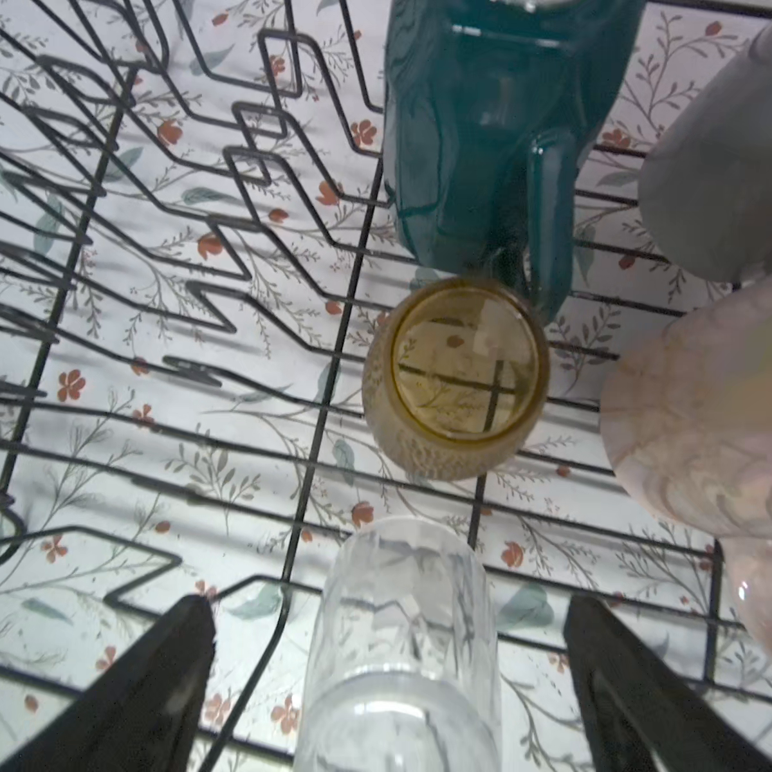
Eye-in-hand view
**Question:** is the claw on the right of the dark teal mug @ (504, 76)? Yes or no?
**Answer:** No

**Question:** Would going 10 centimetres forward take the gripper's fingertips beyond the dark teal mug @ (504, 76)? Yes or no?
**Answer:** Yes

